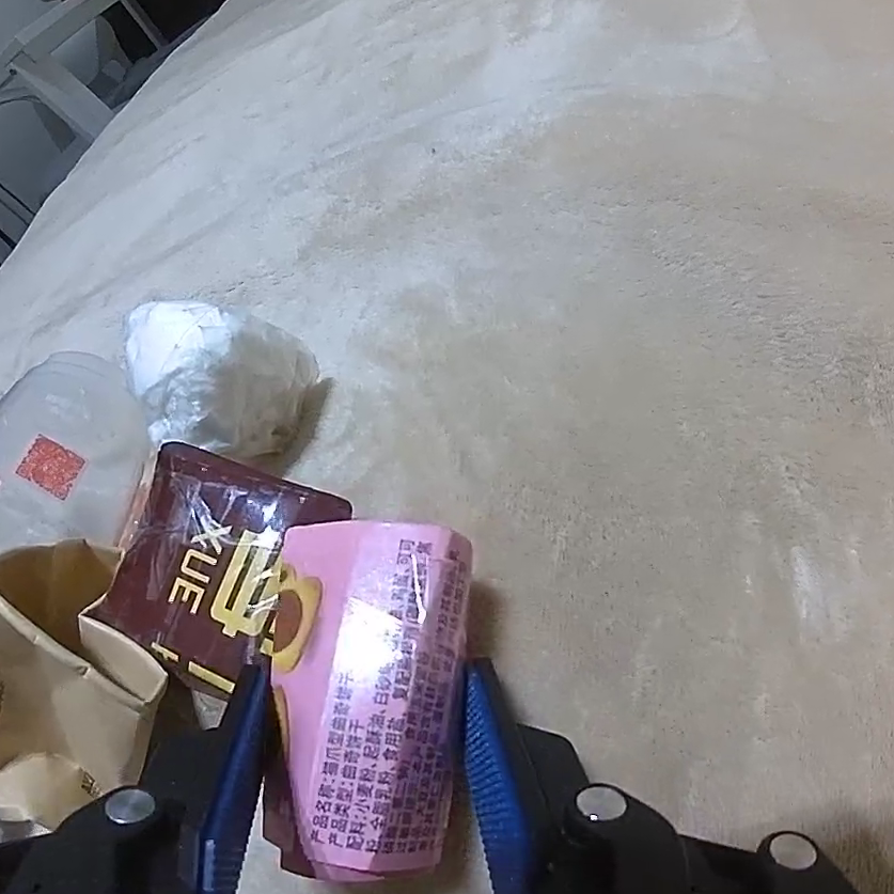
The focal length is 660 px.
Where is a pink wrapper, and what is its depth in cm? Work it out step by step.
Position in the image: (370, 616)
Edge pixels: (275, 693), (454, 709)
Apparent size = sqrt((454 - 275)^2 + (709 - 693)^2) = 180 px
Actual size ≈ 3.1 cm
Distance = focal length * actual size / apparent size = 660 * 3.1 / 180 = 11.4 cm
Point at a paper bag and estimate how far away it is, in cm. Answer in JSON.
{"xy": [56, 718], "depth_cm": 14.9}
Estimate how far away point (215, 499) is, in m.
0.151
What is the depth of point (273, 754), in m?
0.110
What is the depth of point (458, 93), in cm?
25.5
